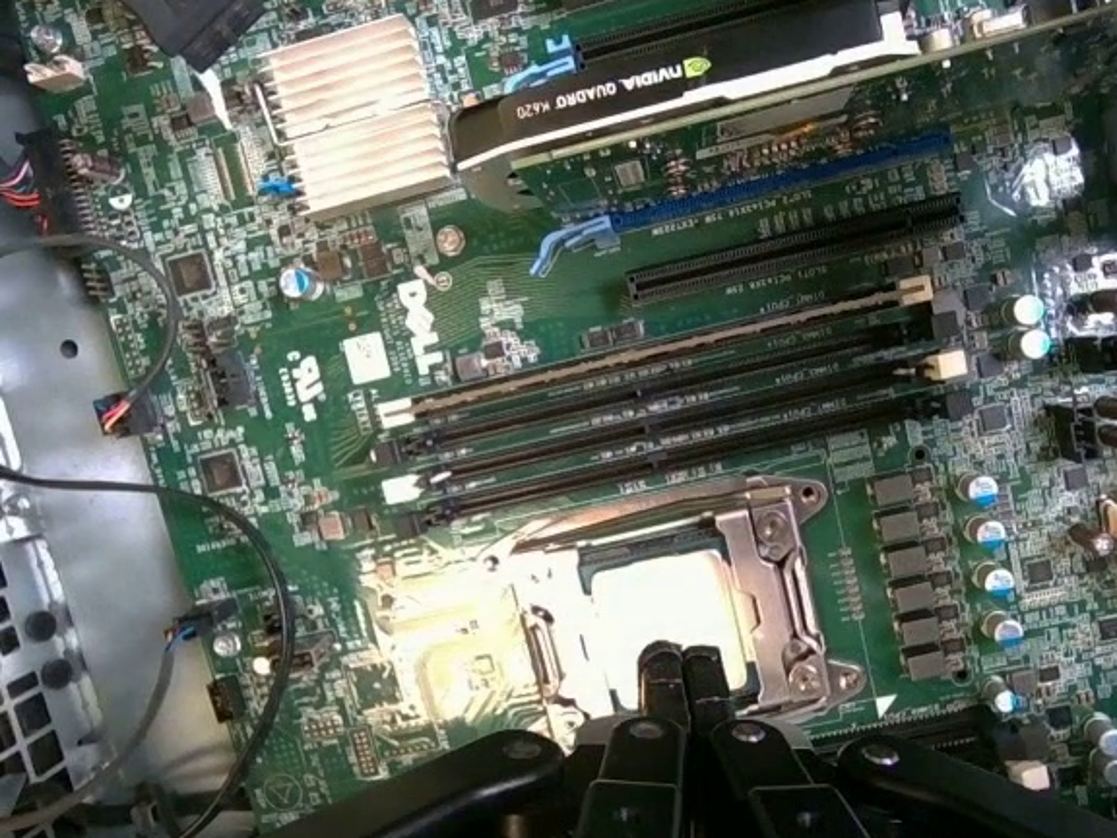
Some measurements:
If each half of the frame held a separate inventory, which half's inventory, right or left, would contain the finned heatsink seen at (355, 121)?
left
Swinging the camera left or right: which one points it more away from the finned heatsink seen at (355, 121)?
right
